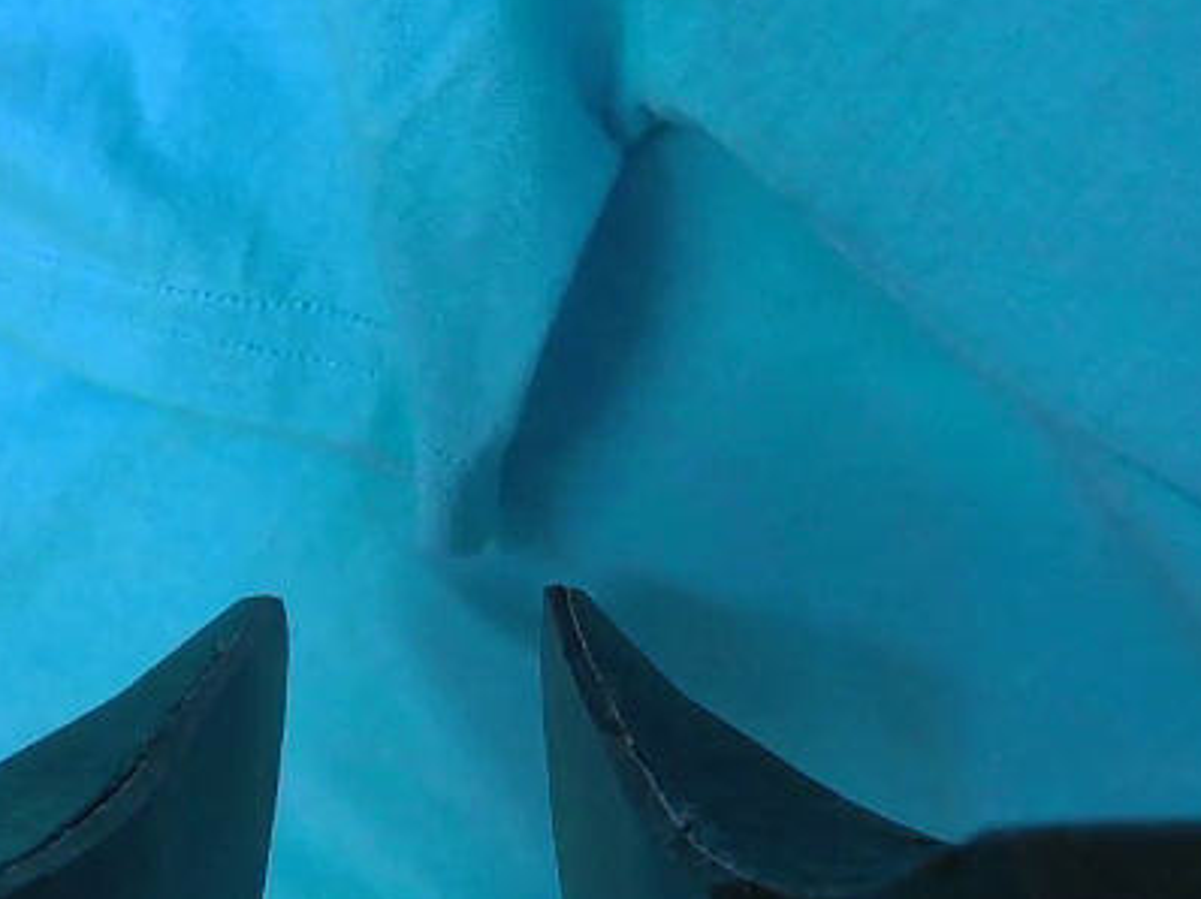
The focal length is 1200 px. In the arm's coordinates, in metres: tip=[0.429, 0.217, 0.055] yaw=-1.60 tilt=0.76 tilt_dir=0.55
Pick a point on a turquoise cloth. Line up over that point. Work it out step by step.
Turquoise cloth: pixel (786, 194)
Going straight down, the gripper lands at: (466, 582)
Gap right in the image ≈ 0.042 m
Gap up in the image ≈ 0.052 m
Image right, in the arm's axes = (cos(yaw), sin(yaw)) = (cos(-1.60), sin(-1.60)) = (-0.029, -1.000)
Image up, in the arm's axes = (-sin(yaw), cos(yaw)) = (1.000, -0.029)
Move = gap right · image right + gap up · image up = 0.042 · (-0.029, -1.000) + 0.052 · (1.000, -0.029) = (0.051, -0.044) m
Goal = tip + move = (0.429, 0.217) + (0.051, -0.044) = (0.480, 0.173) m
Distance to move = √(0.051² + (-0.044)²) = 0.067 m
Lined up to begin with (within 0.02 m)? 0.067 ≥ 0.02, so no
